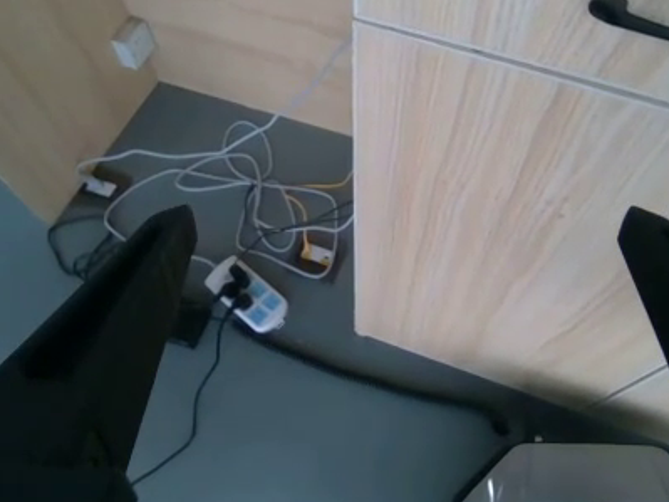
- distance point [663, 2] to point [602, 220] (cm): 22.4
- point [311, 128]-point [314, 47] closer to camera: point [314, 47]
- camera range gap point [564, 162] over point [663, 2] (cm): 13.9
- depth of point [305, 57] (cm): 108.5
- camera depth of point [436, 289] (cm): 73.6
- point [602, 220] depth estimate (cm): 49.3
- point [305, 57] distance from point [436, 289] (cm): 58.3
